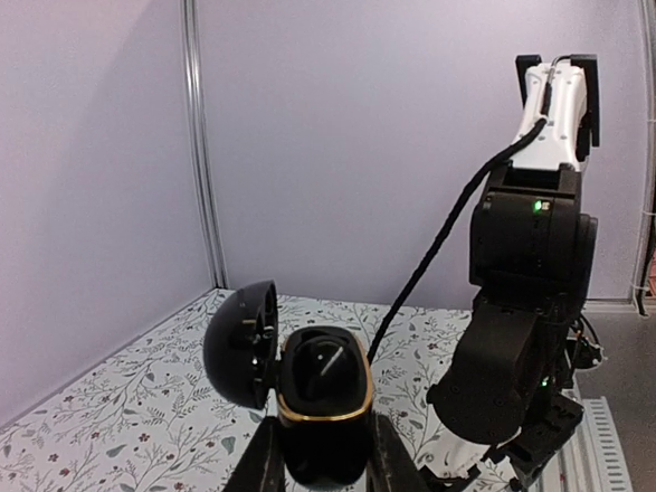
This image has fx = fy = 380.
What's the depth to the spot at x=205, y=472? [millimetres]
385 mm.

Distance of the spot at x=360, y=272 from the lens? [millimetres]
859 mm.

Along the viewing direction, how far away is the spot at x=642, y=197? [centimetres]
58.4 cm.

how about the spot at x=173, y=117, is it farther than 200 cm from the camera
No.

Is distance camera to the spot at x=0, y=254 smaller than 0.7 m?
Yes.

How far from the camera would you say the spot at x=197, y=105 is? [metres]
0.871 m.

